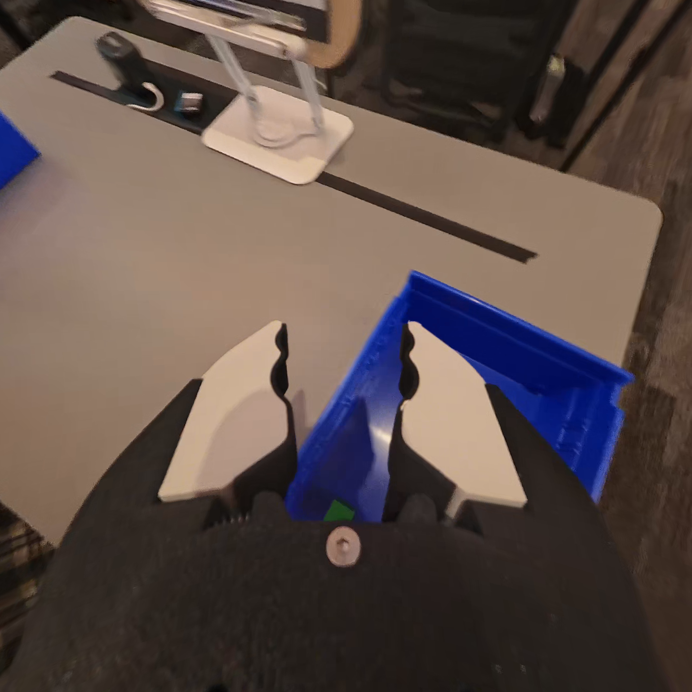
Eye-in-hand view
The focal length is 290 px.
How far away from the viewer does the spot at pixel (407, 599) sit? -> 0.043 m
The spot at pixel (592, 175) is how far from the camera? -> 1.360 m
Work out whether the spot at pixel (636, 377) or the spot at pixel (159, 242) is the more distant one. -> the spot at pixel (636, 377)
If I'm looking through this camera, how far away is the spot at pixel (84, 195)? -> 0.479 m
